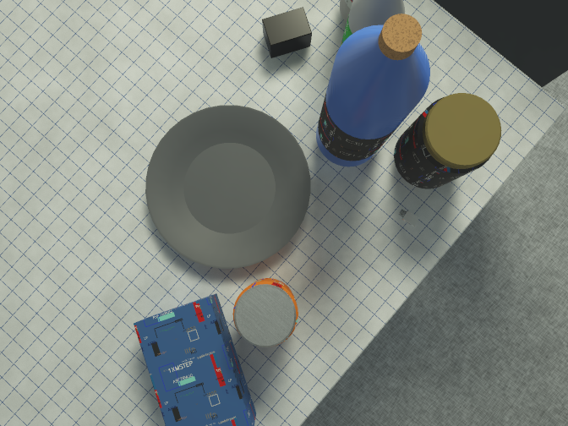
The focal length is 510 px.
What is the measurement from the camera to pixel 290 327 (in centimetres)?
54.0

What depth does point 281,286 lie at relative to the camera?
1.847ft

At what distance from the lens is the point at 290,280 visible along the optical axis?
67.6 centimetres

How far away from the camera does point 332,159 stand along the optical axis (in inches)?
26.55

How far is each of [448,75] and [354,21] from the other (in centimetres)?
20.4

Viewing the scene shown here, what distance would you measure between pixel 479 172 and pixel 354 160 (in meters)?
0.18

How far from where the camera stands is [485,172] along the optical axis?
69.1 centimetres

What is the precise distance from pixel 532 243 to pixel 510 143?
785 mm

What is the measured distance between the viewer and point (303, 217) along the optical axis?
660 millimetres

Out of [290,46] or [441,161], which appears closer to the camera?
[441,161]

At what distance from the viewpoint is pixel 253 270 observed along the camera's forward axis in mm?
677

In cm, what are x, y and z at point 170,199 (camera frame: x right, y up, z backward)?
(-15.1, 1.8, -67.5)

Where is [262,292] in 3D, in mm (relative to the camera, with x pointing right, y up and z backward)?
(-23, -84, -543)

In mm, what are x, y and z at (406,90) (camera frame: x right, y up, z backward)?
(104, 105, -436)

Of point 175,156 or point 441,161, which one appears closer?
point 441,161

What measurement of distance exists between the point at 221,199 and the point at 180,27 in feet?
0.82

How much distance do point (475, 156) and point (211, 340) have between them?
1.183 ft

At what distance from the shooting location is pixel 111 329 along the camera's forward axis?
2.194 ft

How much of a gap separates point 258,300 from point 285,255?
0.473 ft

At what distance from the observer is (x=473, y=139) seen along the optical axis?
21.54 inches

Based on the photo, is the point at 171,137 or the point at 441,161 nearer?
the point at 441,161
